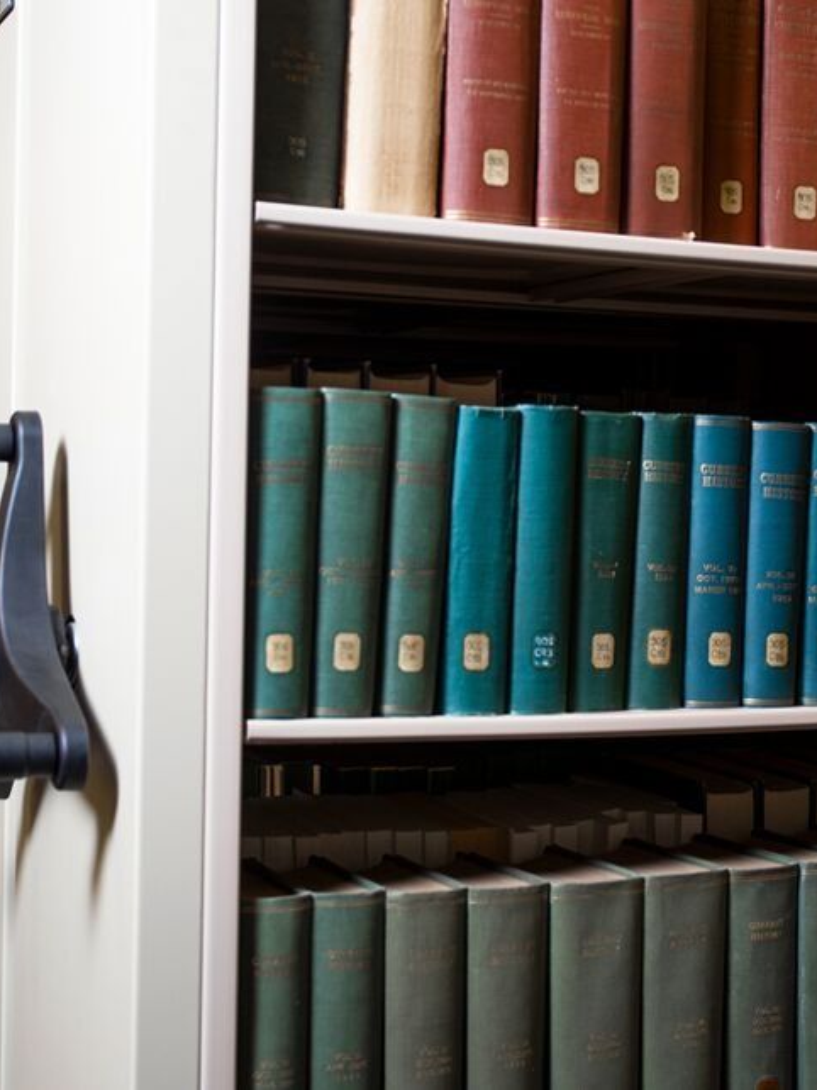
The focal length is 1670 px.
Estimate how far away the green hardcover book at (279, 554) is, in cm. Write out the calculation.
Opposite edges: (289, 387), (281, 718)
Actual size ≈ 25.0 cm
Size in pixels = √((289 - 281)² + (718 - 387)²) = 331 px
Distance = focal length · actual size / size in pixels = 1670 · 25.0 / 331 = 126.1 cm
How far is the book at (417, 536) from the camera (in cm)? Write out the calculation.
Opposite edges: (425, 394), (409, 716)
Actual size ≈ 25.4 cm
Size in pixels = √((425 - 409)² + (716 - 394)²) = 322 px
Distance = focal length · actual size / size in pixels = 1670 · 25.4 / 322 = 131.7 cm
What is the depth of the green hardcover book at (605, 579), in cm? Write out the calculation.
Opposite edges: (611, 413), (599, 711)
Actual size ≈ 24.9 cm
Size in pixels = √((611 - 599)² + (711 - 413)²) = 298 px
Distance = focal length · actual size / size in pixels = 1670 · 24.9 / 298 = 139.5 cm
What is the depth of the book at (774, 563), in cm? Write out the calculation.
Opposite edges: (782, 423), (767, 706)
Actual size ≈ 24.9 cm
Size in pixels = √((782 - 767)² + (706 - 423)²) = 283 px
Distance = focal length · actual size / size in pixels = 1670 · 24.9 / 283 = 146.9 cm
